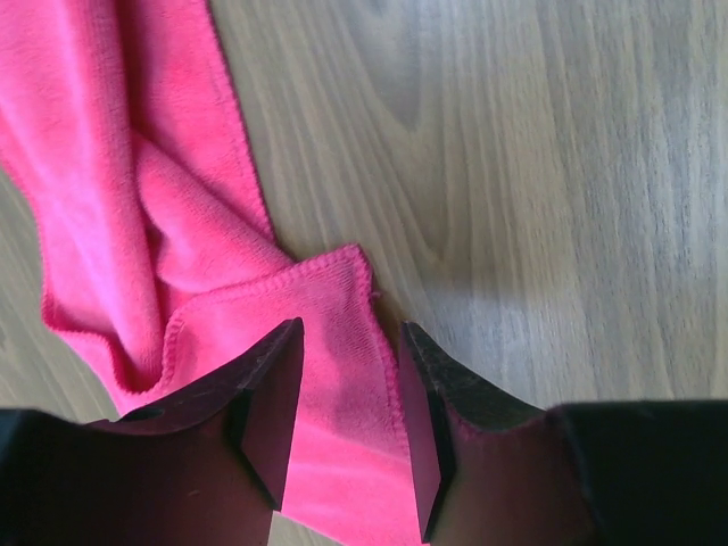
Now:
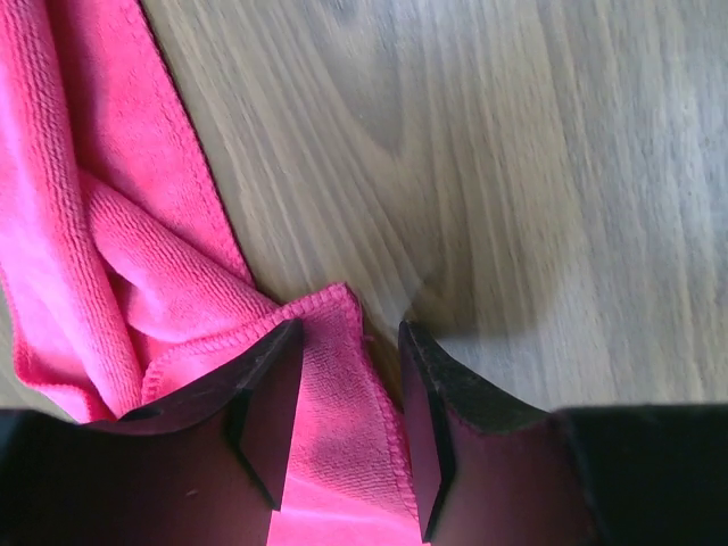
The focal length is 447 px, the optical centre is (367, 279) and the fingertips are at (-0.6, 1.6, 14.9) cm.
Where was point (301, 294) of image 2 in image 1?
[317, 252]
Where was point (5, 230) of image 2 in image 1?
[60, 174]
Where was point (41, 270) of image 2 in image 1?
[86, 215]
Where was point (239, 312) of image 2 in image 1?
[260, 264]
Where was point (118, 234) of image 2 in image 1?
[160, 187]
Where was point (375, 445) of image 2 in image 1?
[375, 390]
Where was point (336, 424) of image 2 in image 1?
[340, 373]
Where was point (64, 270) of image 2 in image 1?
[108, 214]
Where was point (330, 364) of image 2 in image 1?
[339, 318]
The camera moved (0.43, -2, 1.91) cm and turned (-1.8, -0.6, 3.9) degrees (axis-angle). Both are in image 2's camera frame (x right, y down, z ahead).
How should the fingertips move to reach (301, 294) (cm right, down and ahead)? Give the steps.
Match in image 1: (317, 252)
Lens distortion: small
Without the rotation = (317, 252) rotated by (1.8, 0.6, -3.9) degrees = (319, 241)
Parallax in y = 241 − 294 = -53 px
Pixels from centre = 241 − 279 = -38 px
Depth = (focal length × move down − pixels from centre × move ahead) ÷ parallax = (447 × (-2) − (-38) × 1.91) ÷ (-53) = (-894 − (-72.58)) ÷ (-53) = -821.42 ÷ (-53) = 15.5 cm
Right of the camera = (x − centre x) × depth ÷ focal length = (301 − 367) × 15.5 ÷ 447 = -2.3 cm
Down from the camera = (y − centre y) × depth ÷ focal length = (294 − 279) × 15.5 ÷ 447 = 0.5 cm
From the fingertips = (right, down, depth) − fingertips = (-2.3, 0.5, 15.5) − (-0.6, 1.6, 14.9) = (-1.7, -1.1, 0.6) cm
Between the fingers? maybe
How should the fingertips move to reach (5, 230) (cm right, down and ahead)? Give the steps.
Match in image 1: (60, 174)
Lens distortion: small
Without the rotation = (60, 174) rotated by (1.8, 0.6, -3.9) degrees = (58, 181)
Parallax in x = 58 − 5 = 53 px
Pixels from centre = 58 − 367 = -309 px
Depth = (focal length × move right − pixels from centre × move ahead) ÷ parallax = (447 × 0.43 − (-309) × 1.91) ÷ 53 = (192.21 − (-590.19)) ÷ 53 = 782.4 ÷ 53 = 14.8 cm
Right of the camera ≈ -12.2 cm
Down from the camera ≈ -1.6 cm
From the fingertips = (right, down, depth) − fingertips = (-12.2, -1.6, 14.8) − (-0.6, 1.6, 14.9) = (-11.6, -3.2, -0.1) cm
Between the fingers? no
